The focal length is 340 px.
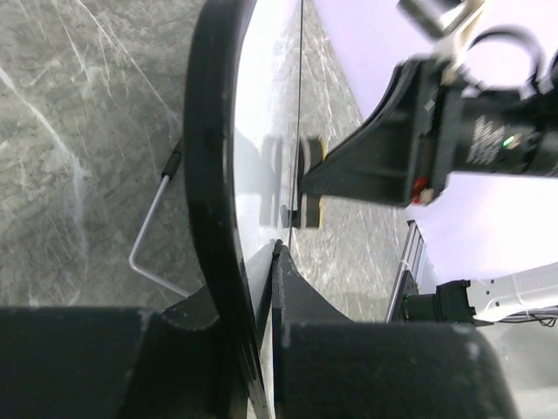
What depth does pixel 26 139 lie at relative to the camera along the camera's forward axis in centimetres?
22.6

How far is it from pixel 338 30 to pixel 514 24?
1.084 feet

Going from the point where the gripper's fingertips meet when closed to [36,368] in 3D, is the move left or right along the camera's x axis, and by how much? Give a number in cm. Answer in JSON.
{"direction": "left", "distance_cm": 1.7}

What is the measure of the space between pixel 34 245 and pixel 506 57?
2.607ft

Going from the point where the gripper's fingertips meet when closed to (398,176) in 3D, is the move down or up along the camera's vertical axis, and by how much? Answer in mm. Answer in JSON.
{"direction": "up", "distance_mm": 42}

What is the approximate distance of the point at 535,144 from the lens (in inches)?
8.72

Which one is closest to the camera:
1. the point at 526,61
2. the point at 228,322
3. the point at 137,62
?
the point at 228,322

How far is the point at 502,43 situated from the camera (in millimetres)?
636

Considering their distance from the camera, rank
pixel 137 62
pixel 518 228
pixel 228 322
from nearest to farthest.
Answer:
pixel 228 322 → pixel 137 62 → pixel 518 228

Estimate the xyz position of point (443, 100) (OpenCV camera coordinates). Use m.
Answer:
(0.104, -0.069, 0.212)

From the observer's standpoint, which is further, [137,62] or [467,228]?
[467,228]

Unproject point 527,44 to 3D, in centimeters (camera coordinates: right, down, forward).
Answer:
(45.5, -30.4, 61.6)

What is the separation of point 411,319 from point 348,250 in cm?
21.4

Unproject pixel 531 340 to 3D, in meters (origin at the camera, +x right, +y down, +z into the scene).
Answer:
(0.722, 0.364, 0.960)

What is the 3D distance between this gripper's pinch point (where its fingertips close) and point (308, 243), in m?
0.324

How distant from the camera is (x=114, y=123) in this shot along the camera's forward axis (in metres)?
0.280

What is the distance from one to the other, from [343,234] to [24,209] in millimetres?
435

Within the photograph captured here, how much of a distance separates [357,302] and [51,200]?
44.8 centimetres

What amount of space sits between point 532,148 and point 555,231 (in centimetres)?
70.6

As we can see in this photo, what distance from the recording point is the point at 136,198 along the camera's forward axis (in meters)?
0.280

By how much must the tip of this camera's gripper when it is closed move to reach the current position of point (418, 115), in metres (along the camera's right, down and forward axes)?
(0.096, -0.079, 0.068)

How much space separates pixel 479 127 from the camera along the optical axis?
0.220 meters

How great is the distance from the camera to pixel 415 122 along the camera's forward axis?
219 millimetres

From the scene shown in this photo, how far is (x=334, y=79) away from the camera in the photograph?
2.255 feet

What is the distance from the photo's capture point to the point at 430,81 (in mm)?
210

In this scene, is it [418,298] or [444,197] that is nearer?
[418,298]

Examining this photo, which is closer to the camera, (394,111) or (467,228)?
(394,111)
